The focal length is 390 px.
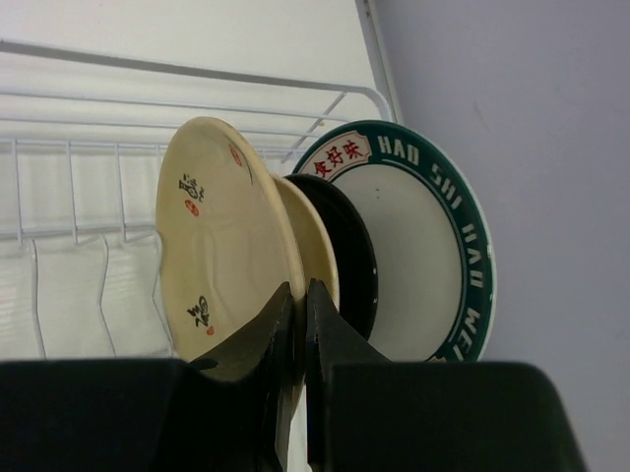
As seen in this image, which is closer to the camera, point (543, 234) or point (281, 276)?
point (281, 276)

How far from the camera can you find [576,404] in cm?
38.2

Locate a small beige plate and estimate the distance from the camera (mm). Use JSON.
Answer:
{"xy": [315, 236], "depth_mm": 227}

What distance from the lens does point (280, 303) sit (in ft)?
0.381

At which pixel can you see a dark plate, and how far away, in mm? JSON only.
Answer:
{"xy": [356, 251], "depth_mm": 238}

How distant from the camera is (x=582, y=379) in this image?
0.373m

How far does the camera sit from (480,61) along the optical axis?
15.85 inches

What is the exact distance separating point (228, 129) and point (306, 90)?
0.269m

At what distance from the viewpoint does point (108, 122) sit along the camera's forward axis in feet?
1.006

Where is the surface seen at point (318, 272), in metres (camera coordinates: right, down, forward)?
(0.001, 0.019, 0.223)

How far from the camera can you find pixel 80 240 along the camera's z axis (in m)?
0.287

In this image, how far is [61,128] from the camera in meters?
0.291

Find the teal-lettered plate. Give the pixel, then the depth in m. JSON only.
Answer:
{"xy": [423, 256], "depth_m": 0.246}

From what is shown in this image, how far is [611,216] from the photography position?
1.078 ft

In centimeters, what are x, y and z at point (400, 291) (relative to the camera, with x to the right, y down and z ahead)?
(5.6, 3.5, 26.1)

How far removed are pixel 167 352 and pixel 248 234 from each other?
180 millimetres

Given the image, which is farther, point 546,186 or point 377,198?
point 546,186

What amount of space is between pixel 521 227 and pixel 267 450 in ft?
1.318

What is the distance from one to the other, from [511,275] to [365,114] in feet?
0.784

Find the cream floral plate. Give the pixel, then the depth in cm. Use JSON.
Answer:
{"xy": [212, 226], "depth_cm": 20.2}

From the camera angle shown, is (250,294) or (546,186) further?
(546,186)
